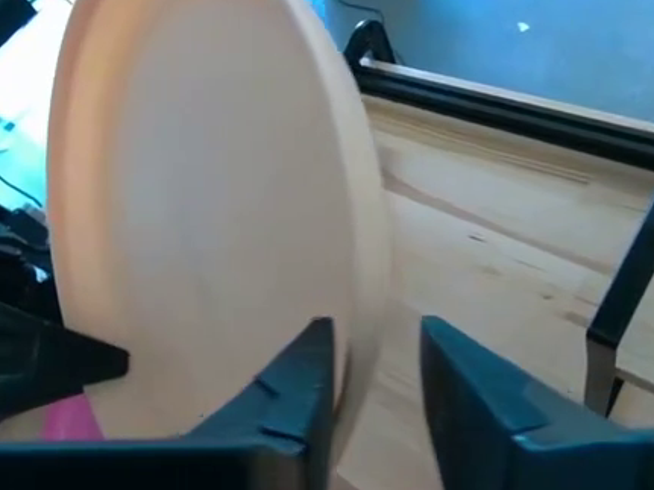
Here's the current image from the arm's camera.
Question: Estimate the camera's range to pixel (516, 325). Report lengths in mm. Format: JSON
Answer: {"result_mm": 359}

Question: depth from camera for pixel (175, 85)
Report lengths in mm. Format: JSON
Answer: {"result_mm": 185}

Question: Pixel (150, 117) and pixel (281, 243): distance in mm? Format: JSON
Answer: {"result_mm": 90}

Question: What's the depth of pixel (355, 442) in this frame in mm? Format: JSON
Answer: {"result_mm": 359}

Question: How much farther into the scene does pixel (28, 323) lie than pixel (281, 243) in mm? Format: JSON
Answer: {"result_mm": 54}

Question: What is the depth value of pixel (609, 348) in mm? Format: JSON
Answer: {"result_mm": 172}

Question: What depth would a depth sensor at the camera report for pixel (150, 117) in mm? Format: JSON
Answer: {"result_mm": 199}

